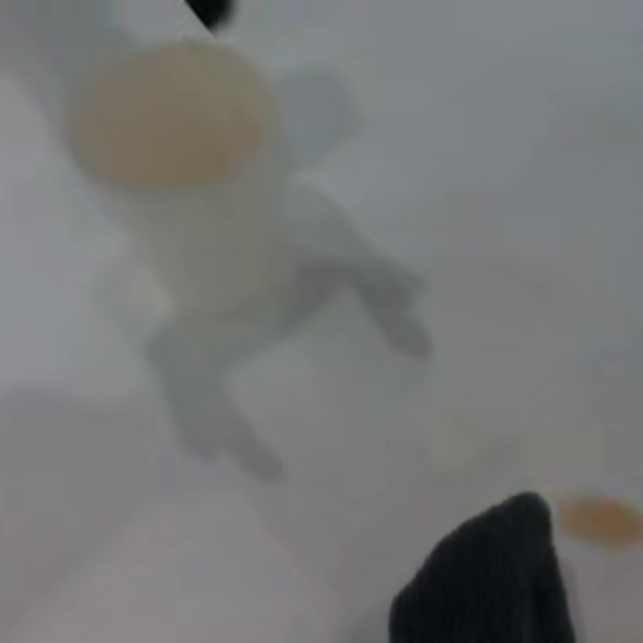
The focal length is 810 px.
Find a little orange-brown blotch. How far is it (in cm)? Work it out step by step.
Pixel: (599, 517)
Edge pixels: (603, 496), (603, 544)
Span in the image = 544 - 496 = 48 px
True span ≈ 1.6 cm
Distance = focal length · true span / span in the image = 810 · 1.6 / 48 = 27.0 cm
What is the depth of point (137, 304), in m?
0.331
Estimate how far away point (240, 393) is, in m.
0.304
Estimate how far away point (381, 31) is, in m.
0.406
